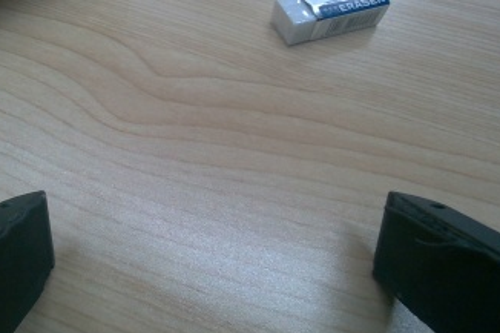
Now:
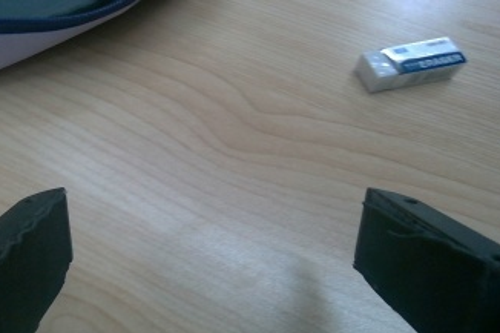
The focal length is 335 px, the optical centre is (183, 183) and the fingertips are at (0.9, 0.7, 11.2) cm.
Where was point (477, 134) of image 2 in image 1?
[406, 84]
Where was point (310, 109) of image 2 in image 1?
[220, 69]
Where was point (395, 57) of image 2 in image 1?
[312, 2]
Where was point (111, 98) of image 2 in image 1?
out of view
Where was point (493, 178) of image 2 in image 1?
[425, 132]
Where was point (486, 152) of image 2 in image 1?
[417, 104]
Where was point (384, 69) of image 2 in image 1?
[301, 17]
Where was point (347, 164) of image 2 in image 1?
[263, 130]
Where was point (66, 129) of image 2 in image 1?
out of view
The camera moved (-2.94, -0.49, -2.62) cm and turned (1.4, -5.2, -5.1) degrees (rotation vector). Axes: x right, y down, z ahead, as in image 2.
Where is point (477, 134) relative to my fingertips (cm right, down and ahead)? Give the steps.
In image 1: (406, 84)
Lens distortion: small
Corrected for the turn = (406, 84) rotated by (-1.4, 5.2, 5.1) degrees = (459, 109)
Parallax in y = 109 - 134 = -25 px
Pixels from centre = 109 - 183 = -74 px
Depth = (focal length * move down - pixels from centre * move ahead) / parallax = (335 * (-0.49) - (-74) * (-2.62)) / (-25) = (-164.15 - 193.88) / (-25) = -358.03 / (-25) = 14.3 cm
Right of the camera: about 12.7 cm
Down from the camera: about -2.1 cm
Offset = (right, down, depth) - fingertips = (12.7, -2.1, 14.3) - (0.9, 0.7, 11.2) = (11.8, -2.8, 3.1) cm
Would the fingertips close on that exact spot? no
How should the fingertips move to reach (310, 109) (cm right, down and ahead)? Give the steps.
In image 1: (220, 69)
Lens distortion: small
Corrected for the turn = (220, 69) rotated by (-1.4, 5.2, 5.1) degrees = (260, 81)
Parallax in x = 260 - 310 = -50 px
Pixels from centre = 260 - 183 = 77 px
Depth = (focal length * move right - pixels from centre * move ahead) / parallax = (335 * (-2.94) - 77 * (-2.62)) / (-50) = (-984.9 - (-201.74)) / (-50) = -783.16 / (-50) = 15.7 cm
Right of the camera = (x - centre x) * depth / focal length = (310 - 183) * 15.7 / 335 = 6.0 cm
Down from the camera = (y - centre y) * depth / focal length = (109 - 183) * 15.7 / 335 = -3.5 cm
Offset = (right, down, depth) - fingertips = (6.0, -3.5, 15.7) - (0.9, 0.7, 11.2) = (5.1, -4.2, 4.5) cm
Would the fingertips close on that exact spot? no
